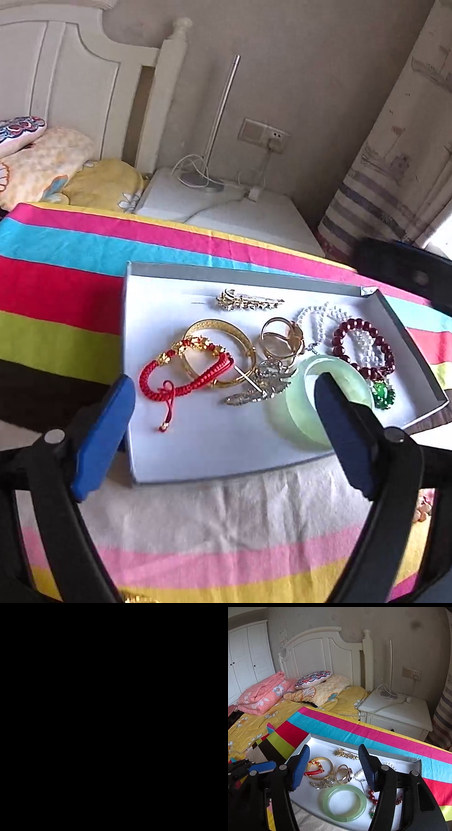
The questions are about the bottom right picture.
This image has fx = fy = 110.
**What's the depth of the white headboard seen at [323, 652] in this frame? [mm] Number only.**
983

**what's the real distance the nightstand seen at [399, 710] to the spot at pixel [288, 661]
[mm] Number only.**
1650

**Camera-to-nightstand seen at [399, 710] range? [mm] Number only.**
631

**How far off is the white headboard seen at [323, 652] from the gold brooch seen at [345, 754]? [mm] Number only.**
1119

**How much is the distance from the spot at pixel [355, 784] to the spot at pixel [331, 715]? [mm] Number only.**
259

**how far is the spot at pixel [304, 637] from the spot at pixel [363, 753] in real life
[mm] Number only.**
1410

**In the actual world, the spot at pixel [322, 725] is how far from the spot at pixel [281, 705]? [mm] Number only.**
763

